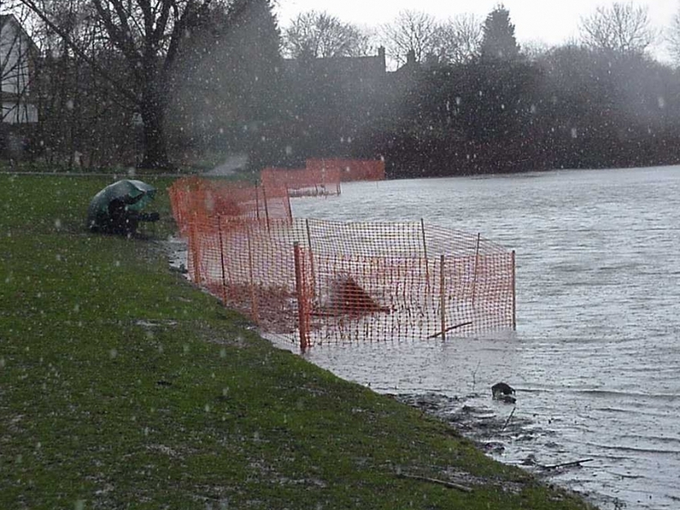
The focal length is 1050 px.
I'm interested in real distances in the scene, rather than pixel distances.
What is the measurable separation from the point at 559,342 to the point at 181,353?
17.8 feet

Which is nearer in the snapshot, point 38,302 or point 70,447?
point 70,447

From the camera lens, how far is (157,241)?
23.9 meters

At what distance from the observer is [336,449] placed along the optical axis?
299 inches

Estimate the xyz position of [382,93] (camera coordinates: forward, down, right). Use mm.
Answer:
(66344, -10244, 2676)

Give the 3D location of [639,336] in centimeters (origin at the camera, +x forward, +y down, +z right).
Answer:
(1380, 108, 394)

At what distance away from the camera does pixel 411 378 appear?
38.2 ft

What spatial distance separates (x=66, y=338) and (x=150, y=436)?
11.5 ft

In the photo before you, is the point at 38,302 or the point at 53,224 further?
the point at 53,224

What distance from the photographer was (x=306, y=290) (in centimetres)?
1543

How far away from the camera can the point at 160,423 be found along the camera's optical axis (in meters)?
7.84

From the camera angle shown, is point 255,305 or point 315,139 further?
point 315,139

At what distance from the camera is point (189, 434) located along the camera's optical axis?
25.0ft

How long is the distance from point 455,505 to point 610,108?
2483 inches

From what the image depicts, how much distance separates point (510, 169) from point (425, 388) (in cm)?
5470

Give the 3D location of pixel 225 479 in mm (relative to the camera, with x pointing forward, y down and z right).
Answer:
(6700, 1434, -734)

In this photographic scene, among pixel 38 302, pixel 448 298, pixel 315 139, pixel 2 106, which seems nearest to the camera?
pixel 38 302

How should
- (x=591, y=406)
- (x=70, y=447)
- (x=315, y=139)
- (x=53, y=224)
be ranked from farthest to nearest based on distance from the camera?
(x=315, y=139), (x=53, y=224), (x=591, y=406), (x=70, y=447)

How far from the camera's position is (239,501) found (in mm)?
6313

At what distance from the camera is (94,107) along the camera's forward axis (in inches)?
1717

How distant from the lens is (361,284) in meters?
18.1

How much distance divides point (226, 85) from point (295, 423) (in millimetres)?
45942

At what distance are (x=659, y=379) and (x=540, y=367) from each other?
4.49 ft
